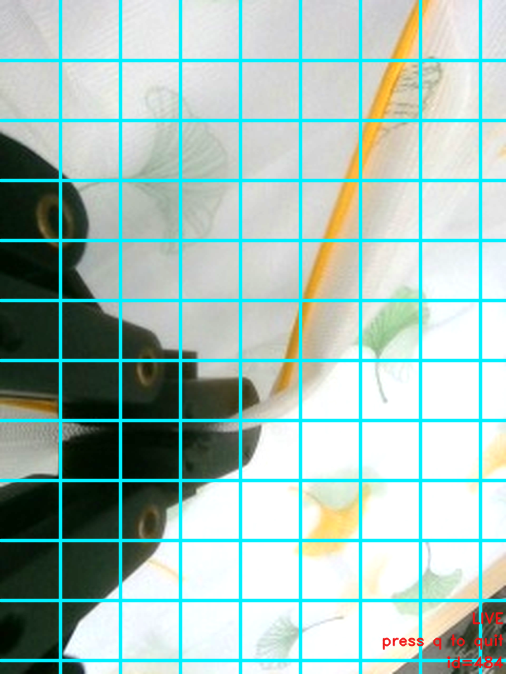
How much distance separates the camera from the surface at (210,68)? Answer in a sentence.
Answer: Measured from the camera, the surface at (210,68) is 16.2 cm away.
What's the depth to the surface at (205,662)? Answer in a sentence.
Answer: The surface at (205,662) lies at roughly 25.3 cm from the camera.
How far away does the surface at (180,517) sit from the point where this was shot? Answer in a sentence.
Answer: From the viewpoint of this photo, the surface at (180,517) is 21.5 cm away.
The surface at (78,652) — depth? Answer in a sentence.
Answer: From where the picture was taken, the surface at (78,652) is about 21.6 cm away.
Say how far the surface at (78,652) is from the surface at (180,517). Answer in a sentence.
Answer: Measured in 3D, the distance from the surface at (78,652) to the surface at (180,517) is 8.8 cm.
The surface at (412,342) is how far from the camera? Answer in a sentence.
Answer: The distance from the camera to the surface at (412,342) is 23.8 cm.
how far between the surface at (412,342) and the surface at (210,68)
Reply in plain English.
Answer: Straight-line distance, the surface at (412,342) to the surface at (210,68): 15.5 cm.
